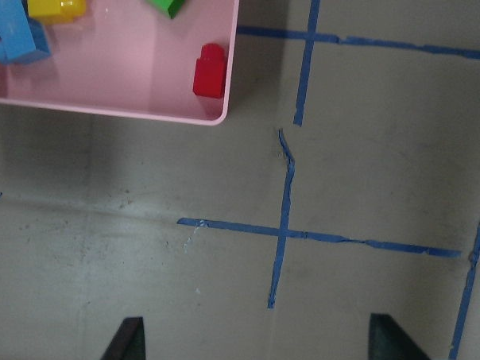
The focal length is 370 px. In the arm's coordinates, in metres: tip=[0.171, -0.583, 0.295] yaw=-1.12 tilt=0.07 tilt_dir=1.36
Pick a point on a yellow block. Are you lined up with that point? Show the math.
Yellow block: pixel (49, 12)
Spot straight below the gripper: (251, 220)
Error right in the picture ≈ -0.218 m
Error up in the picture ≈ 0.242 m
Picture right, in the arm's axes = (cos(yaw), sin(yaw)) = (cos(-1.12), sin(-1.12)) = (0.436, -0.900)
Picture up, in the arm's axes = (-sin(yaw), cos(yaw)) = (0.900, 0.436)
Move = error right × picture right + error up × picture up = -0.218 × (0.436, -0.900) + 0.242 × (0.900, 0.436) = (0.123, 0.302) m
Goal = tip + move = (0.171, -0.583) + (0.123, 0.302) = (0.294, -0.281) m
Length of the move = √(0.123² + 0.302²) = 0.326 m
Lined up (within 0.02 m)? 0.326 ≥ 0.02, so no
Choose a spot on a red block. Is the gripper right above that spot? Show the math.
Red block: pixel (210, 67)
Spot straight below the gripper: (251, 220)
Error right in the picture ≈ -0.042 m
Error up in the picture ≈ 0.178 m
Picture right, in the arm's axes = (cos(yaw), sin(yaw)) = (cos(-1.12), sin(-1.12)) = (0.436, -0.900)
Picture up, in the arm's axes = (-sin(yaw), cos(yaw)) = (0.900, 0.436)
Move = error right × picture right + error up × picture up = -0.042 × (0.436, -0.900) + 0.178 × (0.900, 0.436) = (0.142, 0.115) m
Goal = tip + move = (0.171, -0.583) + (0.142, 0.115) = (0.313, -0.468) m
Length of the move = √(0.142² + 0.115²) = 0.183 m
Lined up (within 0.02 m)? 0.183 ≥ 0.02, so no
